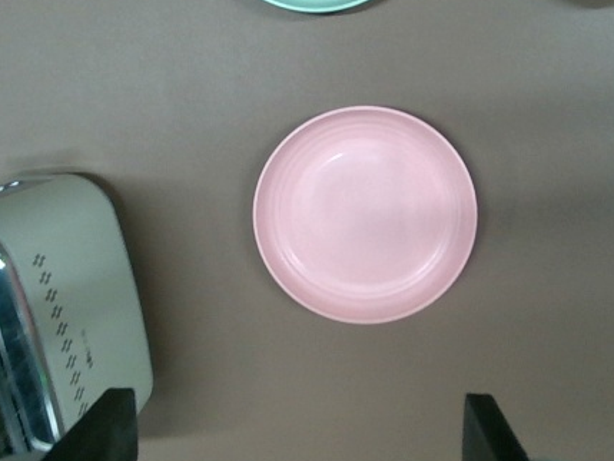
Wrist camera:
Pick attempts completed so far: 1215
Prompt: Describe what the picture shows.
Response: A round pink plate lies on a plain grey-brown surface, with a pale toaster on the left, part of a teal round item at the top edge and dark gripper fingers at the bottom.

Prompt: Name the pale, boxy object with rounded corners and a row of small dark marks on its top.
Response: a toaster

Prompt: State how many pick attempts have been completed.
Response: 1215 pick attempts

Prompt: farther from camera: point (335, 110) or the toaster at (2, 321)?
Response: point (335, 110)

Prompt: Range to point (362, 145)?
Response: approximately 49.6cm

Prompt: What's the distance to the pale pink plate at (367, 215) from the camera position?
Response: approximately 51.3cm

